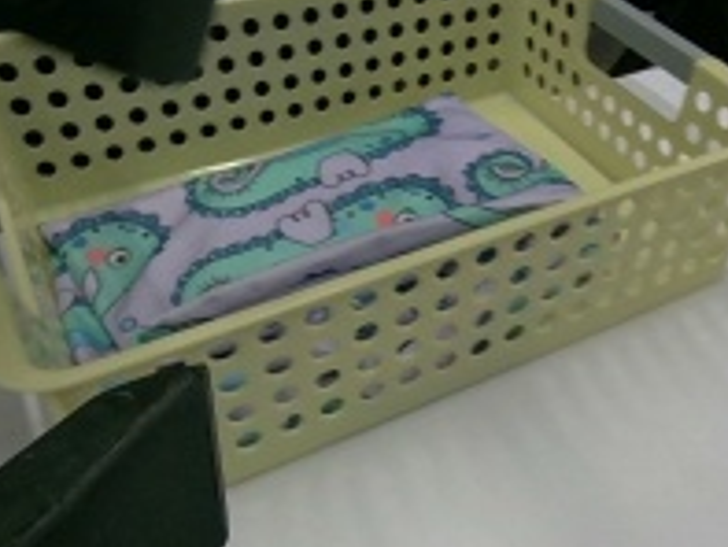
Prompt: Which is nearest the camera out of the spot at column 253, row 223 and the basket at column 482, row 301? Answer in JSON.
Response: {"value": "basket at column 482, row 301"}

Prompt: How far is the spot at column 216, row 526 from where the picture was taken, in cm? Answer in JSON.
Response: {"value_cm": 9.5}

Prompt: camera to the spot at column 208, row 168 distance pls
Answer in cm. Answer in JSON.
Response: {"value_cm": 43.3}

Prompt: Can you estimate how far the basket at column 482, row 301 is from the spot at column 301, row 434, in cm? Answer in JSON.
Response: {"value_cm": 7.8}

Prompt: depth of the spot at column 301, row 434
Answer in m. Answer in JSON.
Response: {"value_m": 0.286}

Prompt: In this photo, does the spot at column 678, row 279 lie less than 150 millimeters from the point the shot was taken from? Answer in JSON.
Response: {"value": false}

